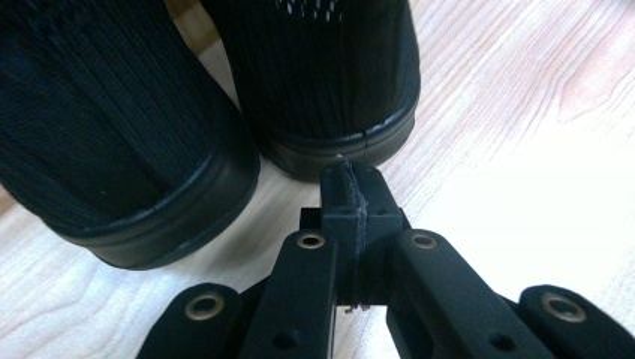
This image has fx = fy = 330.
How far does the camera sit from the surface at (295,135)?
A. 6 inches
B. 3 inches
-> A. 6 inches
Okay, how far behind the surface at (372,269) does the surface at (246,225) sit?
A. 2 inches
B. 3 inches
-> B. 3 inches
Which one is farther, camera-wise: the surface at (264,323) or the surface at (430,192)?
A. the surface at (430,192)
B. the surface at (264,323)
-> A. the surface at (430,192)
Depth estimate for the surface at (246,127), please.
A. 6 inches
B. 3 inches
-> A. 6 inches
